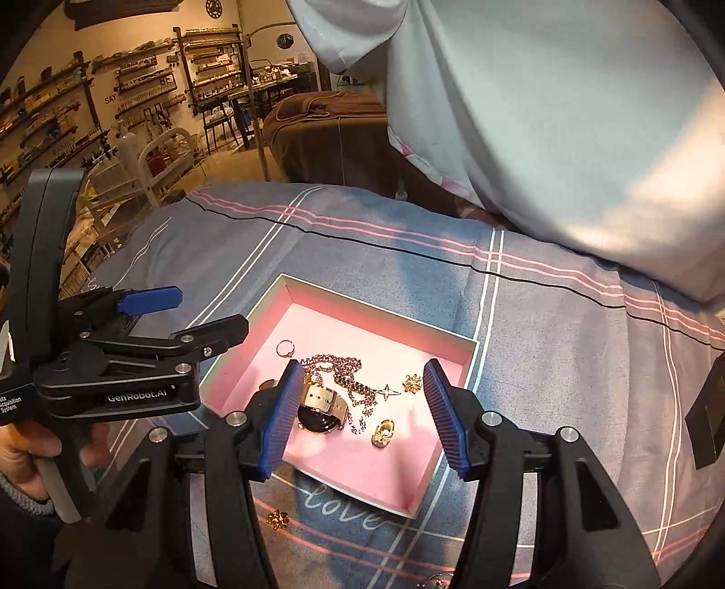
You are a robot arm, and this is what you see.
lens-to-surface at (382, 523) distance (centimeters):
17.0
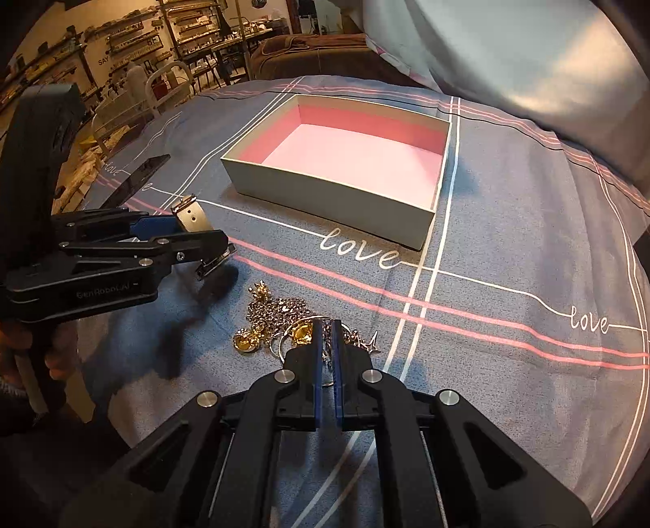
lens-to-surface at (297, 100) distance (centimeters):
28.0
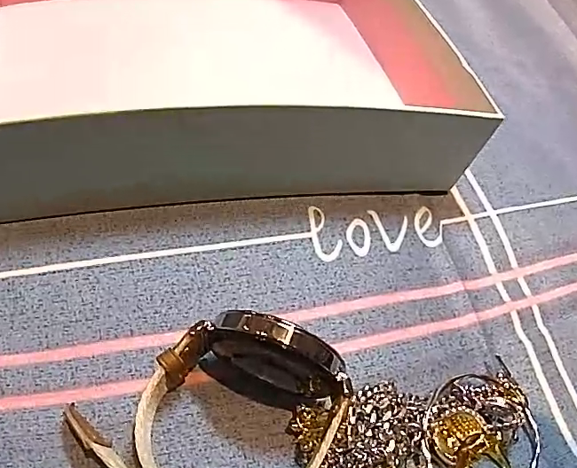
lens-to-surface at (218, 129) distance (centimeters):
17.3
